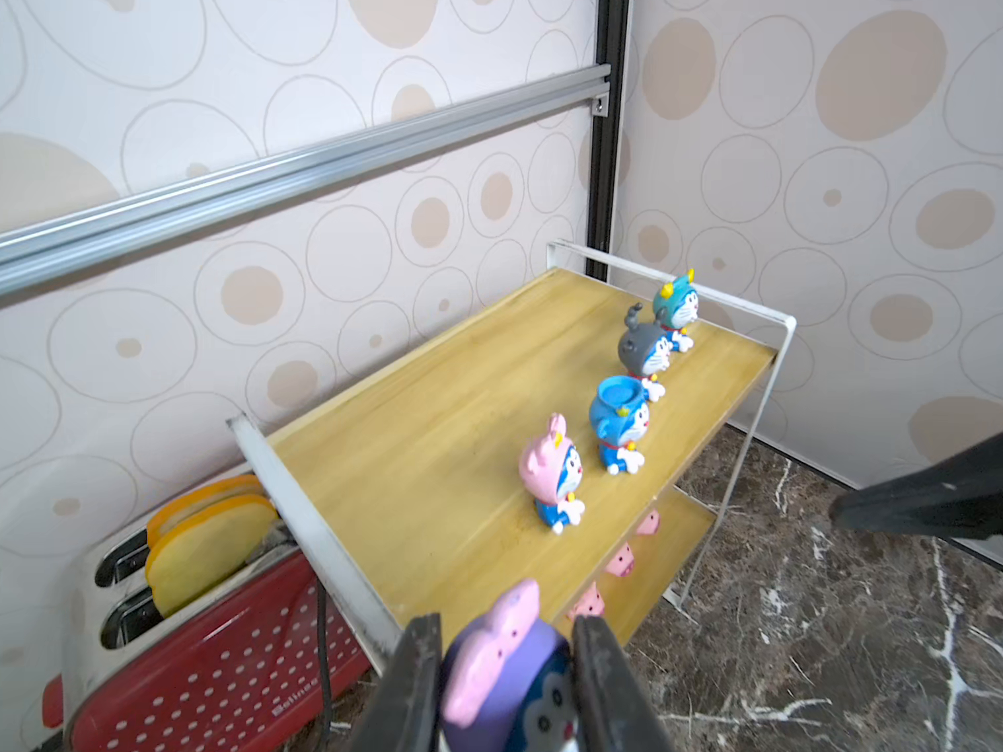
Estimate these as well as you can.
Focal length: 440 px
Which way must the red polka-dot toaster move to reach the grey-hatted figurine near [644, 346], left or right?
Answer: Right.
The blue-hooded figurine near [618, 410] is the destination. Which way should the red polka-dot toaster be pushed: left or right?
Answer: Right.
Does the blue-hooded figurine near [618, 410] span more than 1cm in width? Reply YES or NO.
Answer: YES.
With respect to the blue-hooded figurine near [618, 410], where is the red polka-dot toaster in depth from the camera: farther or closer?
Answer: Farther.
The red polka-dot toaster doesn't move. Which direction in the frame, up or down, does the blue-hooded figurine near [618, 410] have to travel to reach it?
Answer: Down.
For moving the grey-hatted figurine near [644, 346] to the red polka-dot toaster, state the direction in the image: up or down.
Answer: Down.
